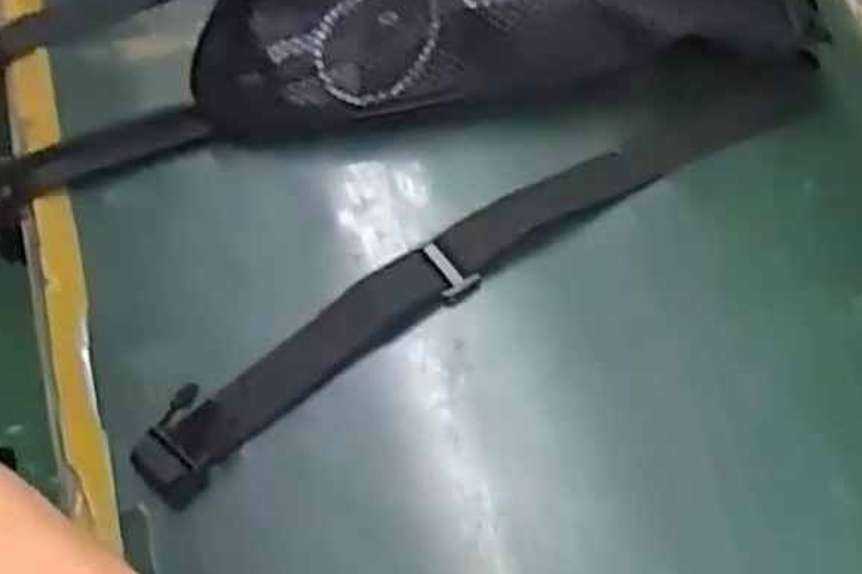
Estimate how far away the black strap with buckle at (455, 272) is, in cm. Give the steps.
Edges: (136, 475), (783, 66)
Real span ≈ 34.1 cm
Span in pixels = √((783 − 136)² + (475 − 66)²) = 765 px
Focal length ≈ 1000 px
Depth = focal length × real span / span in pixels = 1000 × 34.1 / 765 = 44.6 cm
